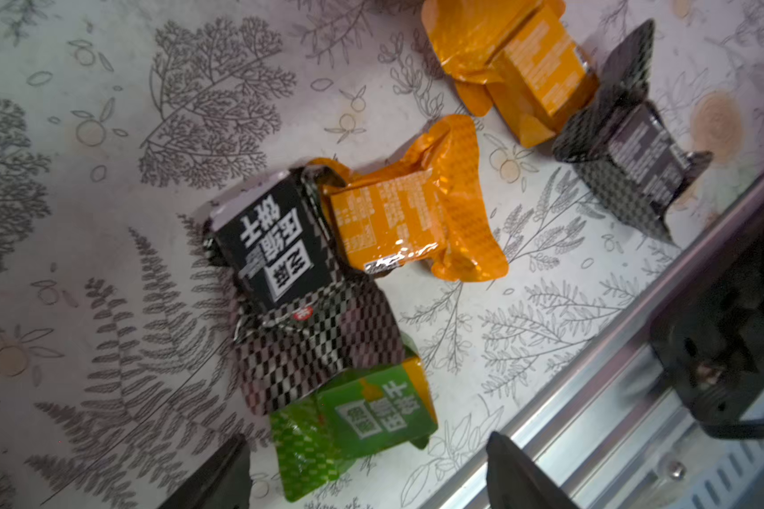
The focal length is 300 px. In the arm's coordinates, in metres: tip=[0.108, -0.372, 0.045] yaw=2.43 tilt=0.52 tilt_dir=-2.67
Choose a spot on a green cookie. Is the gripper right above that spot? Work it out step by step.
Green cookie: pixel (355, 423)
Where the gripper would land: (367, 428)
Gap right in the picture ≈ -0.005 m
Gap up in the picture ≈ 0.001 m
Picture right, in the arm's axes = (cos(yaw), sin(yaw)) = (cos(2.43), sin(2.43)) = (-0.757, 0.653)
Picture up, in the arm's axes = (-sin(yaw), cos(yaw)) = (-0.653, -0.757)
Move = gap right × picture right + gap up × picture up = -0.005 × (-0.757, 0.653) + 0.001 × (-0.653, -0.757) = (0.003, -0.004) m
Goal = tip + move = (0.108, -0.372) + (0.003, -0.004) = (0.111, -0.376) m
Length of the move = √(0.003² + (-0.004)²) = 0.005 m
Lined up (within 0.02 m)? 0.005 < 0.02, so yes
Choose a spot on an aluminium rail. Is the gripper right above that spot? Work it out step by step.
Aluminium rail: pixel (603, 414)
Where the gripper would land: (367, 428)
Gap right in the picture ≈ 0.126 m
Gap up in the picture ≈ -0.016 m (as if seen from straight overhead; perspective puts the point's pixel above the landing spot)
Picture right, in the arm's axes = (cos(yaw), sin(yaw)) = (cos(2.43), sin(2.43)) = (-0.757, 0.653)
Picture up, in the arm's axes = (-sin(yaw), cos(yaw)) = (-0.653, -0.757)
Move = gap right × picture right + gap up × picture up = 0.126 × (-0.757, 0.653) + (-0.016) × (-0.653, -0.757) = (-0.085, 0.094) m
Goal = tip + move = (0.108, -0.372) + (-0.085, 0.094) = (0.023, -0.278) m
Length of the move = √((-0.085)² + 0.094²) = 0.127 m
Lined up (within 0.02 m)? 0.127 ≥ 0.02, so no
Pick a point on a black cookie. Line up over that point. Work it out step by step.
Black cookie: pixel (281, 249)
Where the gripper would land: (367, 428)
Gap right in the picture ≈ -0.029 m
Gap up in the picture ≈ 0.058 m
Picture right, in the arm's axes = (cos(yaw), sin(yaw)) = (cos(2.43), sin(2.43)) = (-0.757, 0.653)
Picture up, in the arm's axes = (-sin(yaw), cos(yaw)) = (-0.653, -0.757)
Move = gap right × picture right + gap up × picture up = -0.029 × (-0.757, 0.653) + 0.058 × (-0.653, -0.757) = (-0.016, -0.063) m
Goal = tip + move = (0.108, -0.372) + (-0.016, -0.063) = (0.092, -0.435) m
Length of the move = √((-0.016)² + (-0.063)²) = 0.065 m
Lined up already (within 0.02 m)? 0.065 ≥ 0.02, so no
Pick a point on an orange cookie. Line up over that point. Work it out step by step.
Orange cookie: pixel (410, 216)
Where the gripper would land: (367, 428)
Gap right in the picture ≈ 0.017 m
Gap up in the picture ≈ 0.071 m
Picture right, in the arm's axes = (cos(yaw), sin(yaw)) = (cos(2.43), sin(2.43)) = (-0.757, 0.653)
Picture up, in the arm's axes = (-sin(yaw), cos(yaw)) = (-0.653, -0.757)
Move = gap right × picture right + gap up × picture up = 0.017 × (-0.757, 0.653) + 0.071 × (-0.653, -0.757) = (-0.059, -0.043) m
Goal = tip + move = (0.108, -0.372) + (-0.059, -0.043) = (0.049, -0.415) m
Length of the move = √((-0.059)² + (-0.043)²) = 0.073 m
Lined up already (within 0.02 m)? 0.073 ≥ 0.02, so no
